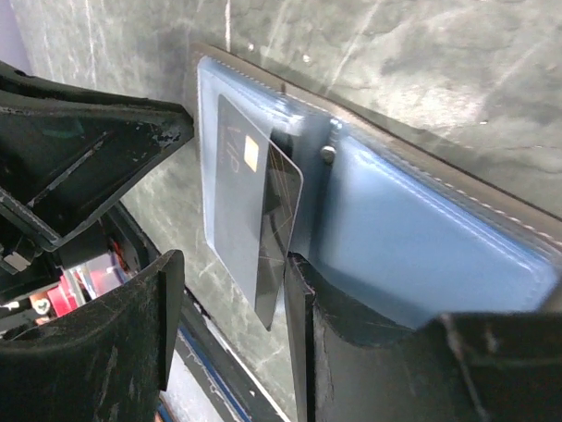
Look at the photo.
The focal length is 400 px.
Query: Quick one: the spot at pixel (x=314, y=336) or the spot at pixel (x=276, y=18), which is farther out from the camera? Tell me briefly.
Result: The spot at pixel (x=276, y=18) is the farther one.
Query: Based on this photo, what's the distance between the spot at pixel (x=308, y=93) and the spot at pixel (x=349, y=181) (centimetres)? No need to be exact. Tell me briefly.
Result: Estimated: 3 cm.
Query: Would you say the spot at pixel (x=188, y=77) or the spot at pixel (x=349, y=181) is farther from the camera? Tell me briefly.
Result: My answer is the spot at pixel (x=188, y=77).
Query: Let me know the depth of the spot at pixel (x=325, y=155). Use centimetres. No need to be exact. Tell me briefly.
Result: Somewhere near 12 cm.
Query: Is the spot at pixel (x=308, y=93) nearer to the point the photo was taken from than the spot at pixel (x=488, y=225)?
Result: no
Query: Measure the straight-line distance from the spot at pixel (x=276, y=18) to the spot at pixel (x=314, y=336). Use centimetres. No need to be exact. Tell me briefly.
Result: About 10 cm apart.
